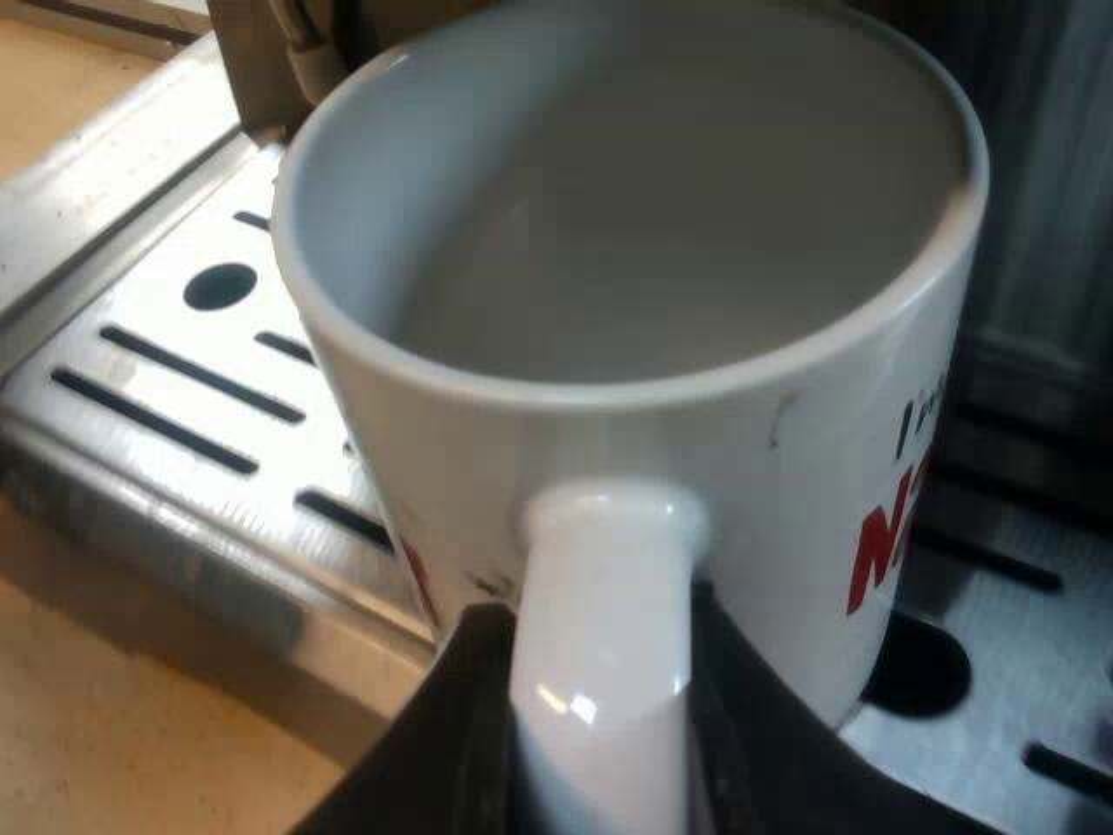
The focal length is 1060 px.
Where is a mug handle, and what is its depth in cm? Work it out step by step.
Pixel: (600, 670)
Edges: (513, 649), (690, 663)
Span in pixels = √((690 − 513)² + (663 − 649)²) = 178 px
Physical span ≈ 1.6 cm
Distance = focal length × physical span / span in pixels = 1060 × 1.6 / 178 = 9.5 cm
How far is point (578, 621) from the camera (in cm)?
9.7
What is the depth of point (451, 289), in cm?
17.2
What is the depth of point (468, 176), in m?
0.165
